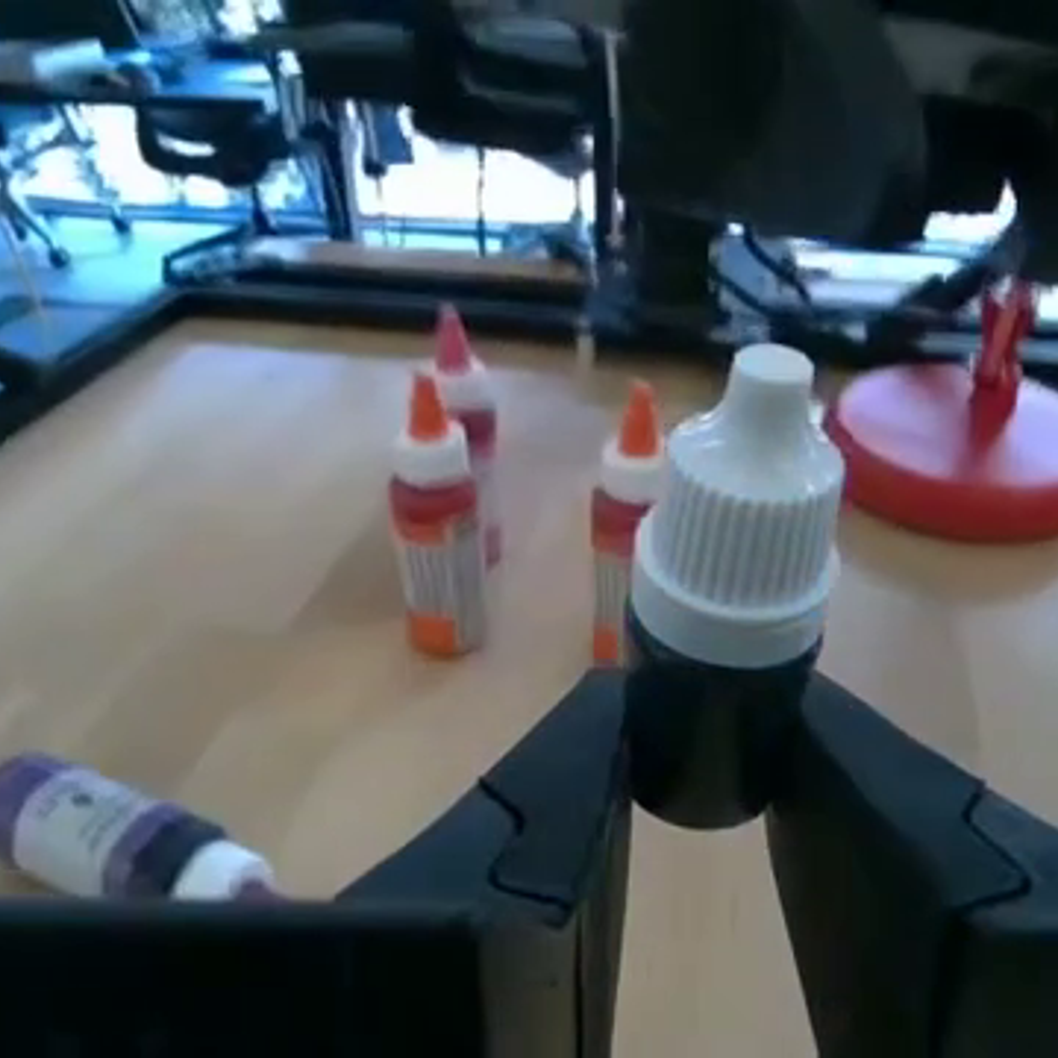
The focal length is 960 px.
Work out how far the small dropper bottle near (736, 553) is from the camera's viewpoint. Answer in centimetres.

It's about 7.9 cm away.

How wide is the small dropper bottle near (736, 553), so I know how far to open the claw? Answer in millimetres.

17 mm, roughly.

